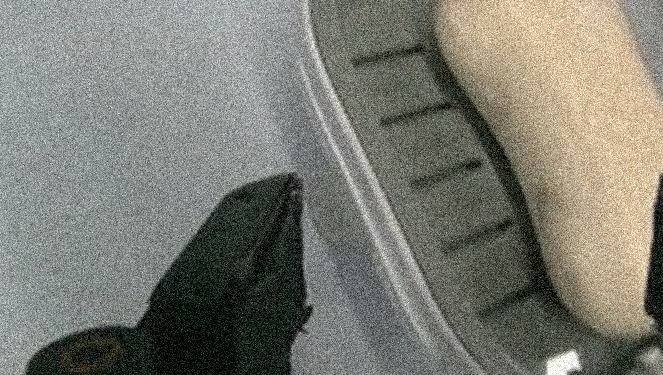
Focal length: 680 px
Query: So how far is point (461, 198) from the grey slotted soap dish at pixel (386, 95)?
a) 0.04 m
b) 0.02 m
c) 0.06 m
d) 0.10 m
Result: a
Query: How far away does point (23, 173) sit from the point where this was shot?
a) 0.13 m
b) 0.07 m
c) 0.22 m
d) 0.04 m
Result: c
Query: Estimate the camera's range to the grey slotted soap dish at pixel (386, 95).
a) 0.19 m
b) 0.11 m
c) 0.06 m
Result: a
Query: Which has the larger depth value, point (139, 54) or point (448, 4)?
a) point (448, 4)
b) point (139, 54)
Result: b
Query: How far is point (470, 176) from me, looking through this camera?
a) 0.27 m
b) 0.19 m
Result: b
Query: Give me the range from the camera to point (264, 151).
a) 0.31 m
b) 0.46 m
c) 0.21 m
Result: c
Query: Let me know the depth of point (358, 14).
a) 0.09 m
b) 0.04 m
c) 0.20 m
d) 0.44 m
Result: c
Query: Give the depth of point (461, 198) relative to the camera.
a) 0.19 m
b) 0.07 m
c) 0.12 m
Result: a
